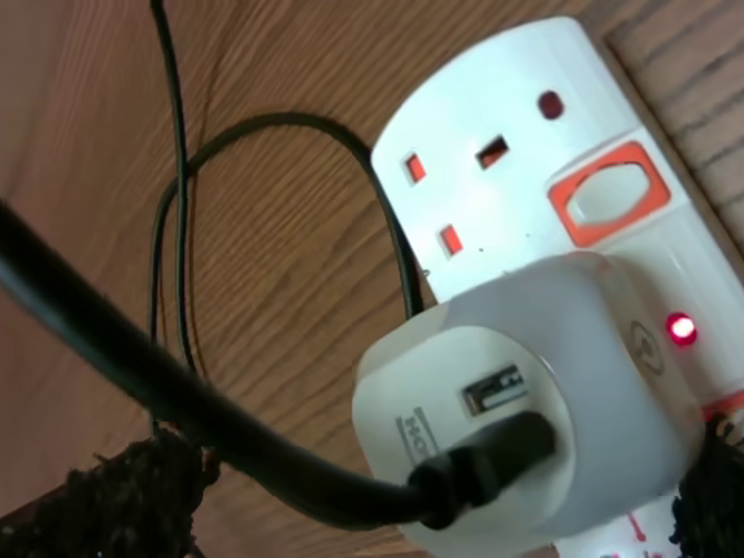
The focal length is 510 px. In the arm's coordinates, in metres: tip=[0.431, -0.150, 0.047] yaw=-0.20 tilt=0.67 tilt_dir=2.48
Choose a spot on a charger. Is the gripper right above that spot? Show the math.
Charger: pixel (490, 454)
Where the gripper would land: (446, 460)
Offset right in the image ≈ 0.019 m
Offset up in the image ≈ 0.015 m
Image right, in the arm's axes = (cos(yaw), sin(yaw)) = (cos(-0.20), sin(-0.20)) = (0.980, -0.199)
Image up, in the arm's axes = (-sin(yaw), cos(yaw)) = (0.199, 0.980)
Move = offset right × image right + offset up × image up = 0.019 × (0.980, -0.199) + 0.015 × (0.199, 0.980) = (0.022, 0.011) m
New position = tip + move = (0.431, -0.150) + (0.022, 0.011) = (0.453, -0.139) m
Length of the move = √(0.022² + 0.011²) = 0.025 m
Lined up (within 0.02 m)? 0.025 ≥ 0.02, so no
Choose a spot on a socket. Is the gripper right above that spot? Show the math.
Socket: pixel (575, 93)
Where the gripper would land: (446, 460)
Offset right in the image ≈ 0.008 m
Offset up in the image ≈ 0.072 m
Image right, in the arm's axes = (cos(yaw), sin(yaw)) = (cos(-0.20), sin(-0.20)) = (0.980, -0.199)
Image up, in the arm's axes = (-sin(yaw), cos(yaw)) = (0.199, 0.980)
Move = offset right × image right + offset up × image up = 0.008 × (0.980, -0.199) + 0.072 × (0.199, 0.980) = (0.022, 0.069) m
New position = tip + move = (0.431, -0.150) + (0.022, 0.069) = (0.453, -0.081) m
Length of the move = √(0.022² + 0.069²) = 0.072 m
Lined up (within 0.02 m)? 0.072 ≥ 0.02, so no
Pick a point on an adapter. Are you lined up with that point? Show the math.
Adapter: pixel (575, 357)
Where the gripper would land: (446, 460)
Offset right in the image ≈ 0.024 m
Offset up in the image ≈ 0.025 m
Image right, in the arm's axes = (cos(yaw), sin(yaw)) = (cos(-0.20), sin(-0.20)) = (0.980, -0.199)
Image up, in the arm's axes = (-sin(yaw), cos(yaw)) = (0.199, 0.980)
Move = offset right × image right + offset up × image up = 0.024 × (0.980, -0.199) + 0.025 × (0.199, 0.980) = (0.028, 0.020) m
New position = tip + move = (0.431, -0.150) + (0.028, 0.020) = (0.459, -0.130) m
Length of the move = √(0.028² + 0.020²) = 0.034 m
Lined up (within 0.02 m)? 0.034 ≥ 0.02, so no
